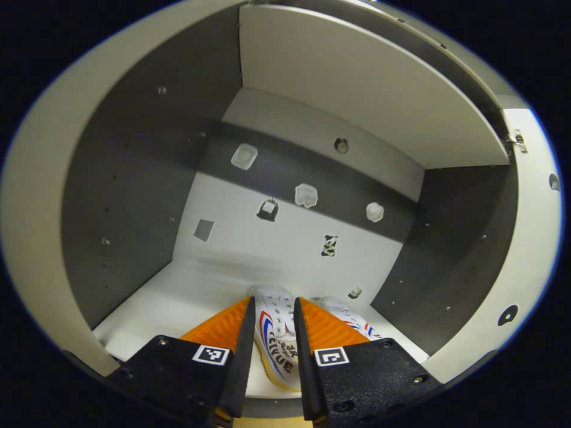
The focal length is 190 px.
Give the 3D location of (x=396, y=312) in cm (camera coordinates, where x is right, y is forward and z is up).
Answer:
(23.5, 30.1, -23.3)

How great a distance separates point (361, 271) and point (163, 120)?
0.44 metres

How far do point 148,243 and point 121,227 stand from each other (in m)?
0.08

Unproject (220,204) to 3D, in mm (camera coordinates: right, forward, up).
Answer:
(-111, 318, 18)

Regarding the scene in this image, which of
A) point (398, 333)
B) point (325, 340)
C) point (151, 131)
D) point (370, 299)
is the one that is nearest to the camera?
point (325, 340)

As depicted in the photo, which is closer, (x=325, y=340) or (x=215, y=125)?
(x=325, y=340)

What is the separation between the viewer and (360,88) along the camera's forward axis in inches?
8.46

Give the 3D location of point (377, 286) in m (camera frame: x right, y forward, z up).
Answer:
(0.221, 0.388, -0.193)

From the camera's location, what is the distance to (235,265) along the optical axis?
13.15 inches

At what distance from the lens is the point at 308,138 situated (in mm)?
327

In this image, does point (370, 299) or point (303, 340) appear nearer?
point (303, 340)

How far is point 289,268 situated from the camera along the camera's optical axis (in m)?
0.35

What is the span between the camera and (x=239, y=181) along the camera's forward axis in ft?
1.04

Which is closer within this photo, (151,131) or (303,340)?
(303,340)

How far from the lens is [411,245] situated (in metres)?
0.36

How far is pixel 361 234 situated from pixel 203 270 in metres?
0.32

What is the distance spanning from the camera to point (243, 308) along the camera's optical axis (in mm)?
122

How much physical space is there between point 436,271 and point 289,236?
0.976ft

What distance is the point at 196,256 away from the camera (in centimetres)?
32.3

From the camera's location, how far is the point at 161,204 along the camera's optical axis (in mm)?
215

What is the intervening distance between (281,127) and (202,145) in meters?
0.14

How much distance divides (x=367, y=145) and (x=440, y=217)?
0.23 metres

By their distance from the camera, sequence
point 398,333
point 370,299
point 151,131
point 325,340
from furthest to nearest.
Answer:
point 370,299 → point 398,333 → point 151,131 → point 325,340
